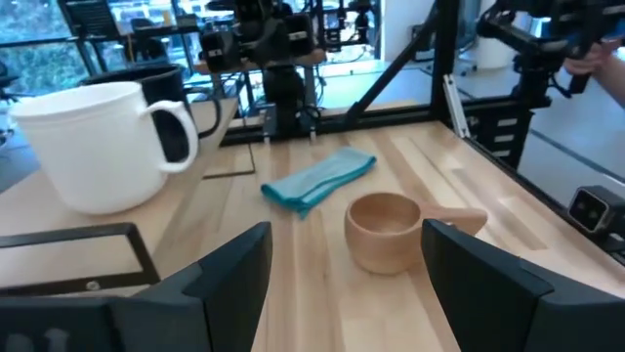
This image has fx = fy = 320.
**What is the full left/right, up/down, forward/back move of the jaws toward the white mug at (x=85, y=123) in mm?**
left by 162 / up by 19 / forward by 109

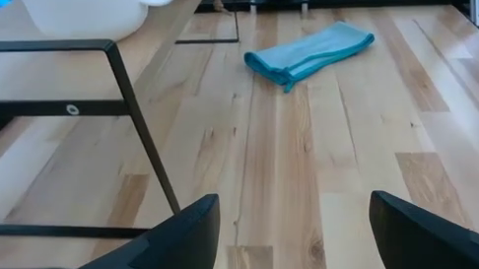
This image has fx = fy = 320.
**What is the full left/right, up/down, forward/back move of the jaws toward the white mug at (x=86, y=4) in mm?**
left by 127 / up by 75 / forward by 131

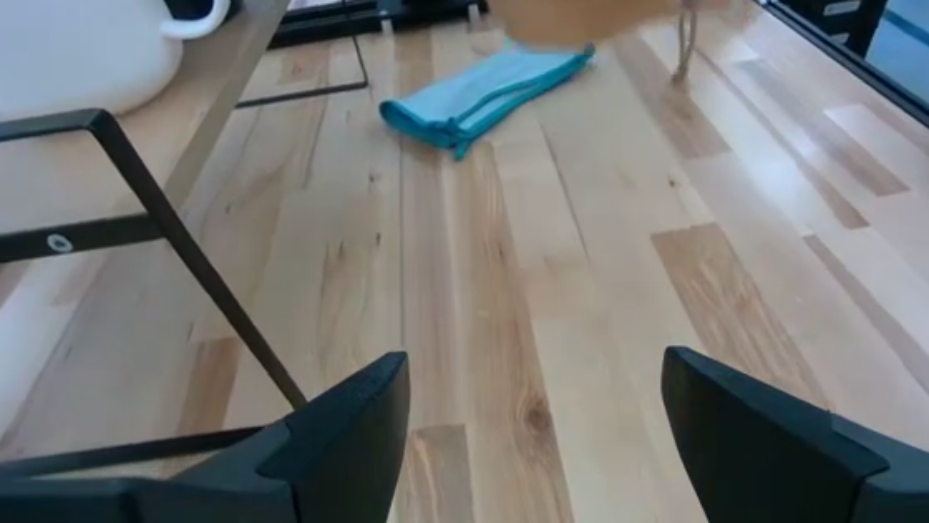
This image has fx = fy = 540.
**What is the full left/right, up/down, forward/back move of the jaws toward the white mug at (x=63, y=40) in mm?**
left by 164 / up by 71 / forward by 115

